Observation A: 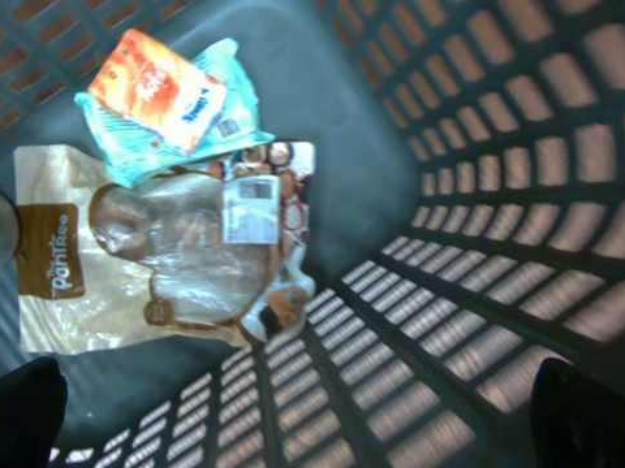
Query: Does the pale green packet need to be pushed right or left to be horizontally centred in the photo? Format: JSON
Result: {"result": "right"}
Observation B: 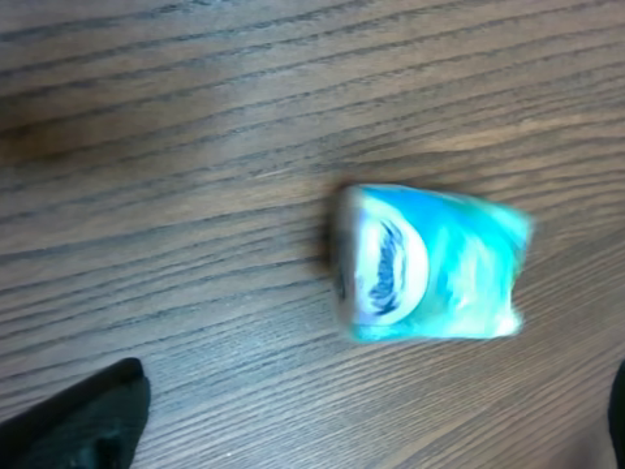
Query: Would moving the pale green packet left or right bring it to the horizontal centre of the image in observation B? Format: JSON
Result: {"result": "left"}
